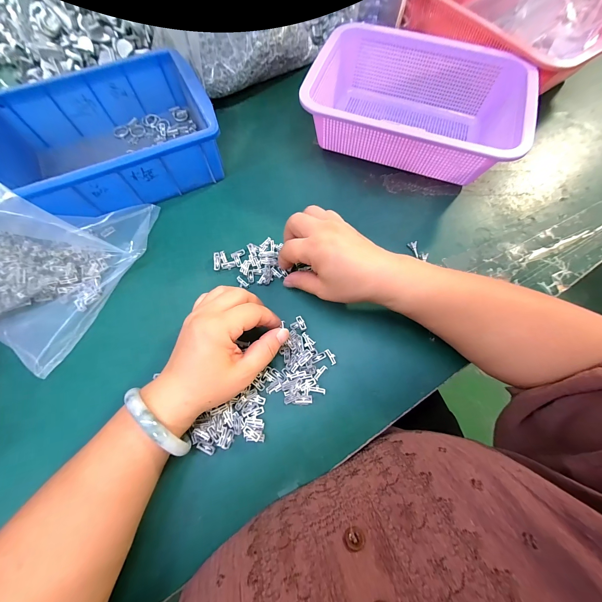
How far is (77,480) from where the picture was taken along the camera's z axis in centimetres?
17.4

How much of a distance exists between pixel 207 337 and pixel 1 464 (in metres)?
0.236

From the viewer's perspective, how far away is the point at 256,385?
252mm

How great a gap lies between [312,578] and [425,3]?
678 millimetres

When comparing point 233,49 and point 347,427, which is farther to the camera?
point 233,49

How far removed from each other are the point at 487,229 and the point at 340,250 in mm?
233

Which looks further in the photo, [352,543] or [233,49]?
[233,49]

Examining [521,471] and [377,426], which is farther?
[377,426]

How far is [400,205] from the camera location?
0.333m

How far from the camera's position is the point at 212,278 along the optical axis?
0.298m

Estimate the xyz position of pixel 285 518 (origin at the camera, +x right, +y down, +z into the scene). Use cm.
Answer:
(-1.2, 16.4, 19.3)

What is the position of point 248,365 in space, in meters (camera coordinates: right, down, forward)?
(-0.043, 0.053, 0.211)

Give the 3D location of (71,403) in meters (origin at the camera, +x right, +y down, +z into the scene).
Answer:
(-0.225, 0.100, 0.251)

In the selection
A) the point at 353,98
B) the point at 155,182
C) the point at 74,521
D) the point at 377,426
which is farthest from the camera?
the point at 353,98

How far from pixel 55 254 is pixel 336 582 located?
389 millimetres

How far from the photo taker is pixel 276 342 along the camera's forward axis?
0.747ft

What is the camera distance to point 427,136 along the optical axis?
293 millimetres

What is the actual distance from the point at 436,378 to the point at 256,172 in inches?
13.19

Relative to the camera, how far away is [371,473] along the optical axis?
20.5cm

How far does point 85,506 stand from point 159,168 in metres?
0.317

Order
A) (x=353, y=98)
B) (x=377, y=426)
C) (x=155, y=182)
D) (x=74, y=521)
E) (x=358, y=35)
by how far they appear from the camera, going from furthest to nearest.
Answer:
(x=353, y=98) > (x=358, y=35) > (x=155, y=182) > (x=377, y=426) > (x=74, y=521)

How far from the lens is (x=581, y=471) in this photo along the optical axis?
17.0cm

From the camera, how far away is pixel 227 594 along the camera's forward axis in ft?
0.536
